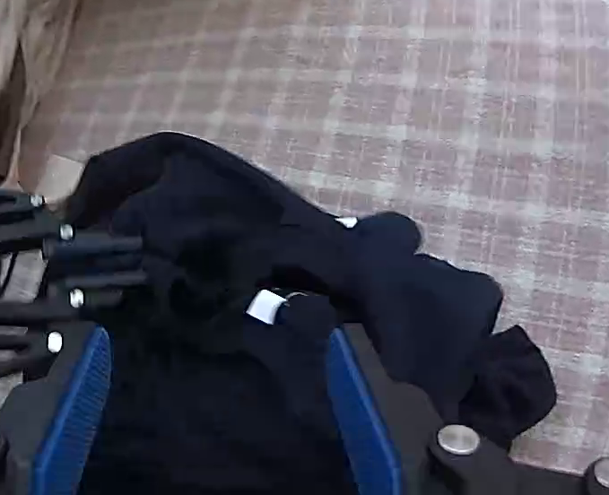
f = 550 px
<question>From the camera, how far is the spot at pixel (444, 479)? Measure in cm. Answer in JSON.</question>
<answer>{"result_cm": 8.2}</answer>
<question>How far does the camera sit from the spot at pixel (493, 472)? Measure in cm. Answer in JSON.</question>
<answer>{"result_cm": 7.9}</answer>
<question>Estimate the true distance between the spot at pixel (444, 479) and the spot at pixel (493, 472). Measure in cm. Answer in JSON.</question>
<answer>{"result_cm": 0.8}</answer>
